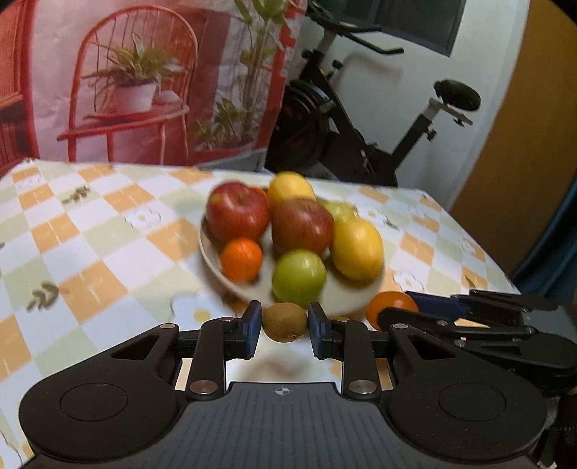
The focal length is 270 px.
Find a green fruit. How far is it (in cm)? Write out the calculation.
Pixel: (299, 276)
Endpoints: (274, 270), (323, 283)
Size in pixels = sqrt((323 - 274)^2 + (283 - 270)^2) = 51 px
Actual size: about 4.3 cm
Depth = focal length * actual size / size in pixels = 270 * 4.3 / 51 = 22.8 cm
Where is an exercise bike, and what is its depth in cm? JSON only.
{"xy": [303, 145], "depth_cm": 128.4}
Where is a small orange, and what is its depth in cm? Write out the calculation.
Pixel: (241, 256)
Endpoints: (241, 238), (241, 282)
Size in pixels = 282 - 238 = 44 px
Actual size: about 3.8 cm
Depth = focal length * actual size / size in pixels = 270 * 3.8 / 44 = 23.3 cm
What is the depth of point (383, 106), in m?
1.209
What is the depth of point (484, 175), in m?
0.624
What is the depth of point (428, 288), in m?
0.299
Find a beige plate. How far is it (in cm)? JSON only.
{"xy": [343, 297], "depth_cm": 25.3}
